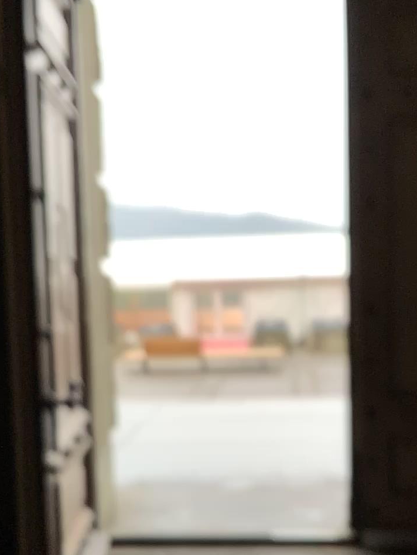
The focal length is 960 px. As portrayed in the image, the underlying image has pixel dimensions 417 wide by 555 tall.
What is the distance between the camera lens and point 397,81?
4.87 meters

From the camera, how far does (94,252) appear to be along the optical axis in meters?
4.85

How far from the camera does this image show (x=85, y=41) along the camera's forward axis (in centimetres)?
489

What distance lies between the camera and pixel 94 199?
487 centimetres

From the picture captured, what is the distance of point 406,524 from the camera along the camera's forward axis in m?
4.75

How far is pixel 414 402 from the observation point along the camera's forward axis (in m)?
4.78

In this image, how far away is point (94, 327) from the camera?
486 cm

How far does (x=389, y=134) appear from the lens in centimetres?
482

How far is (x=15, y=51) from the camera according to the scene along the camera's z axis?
3499mm
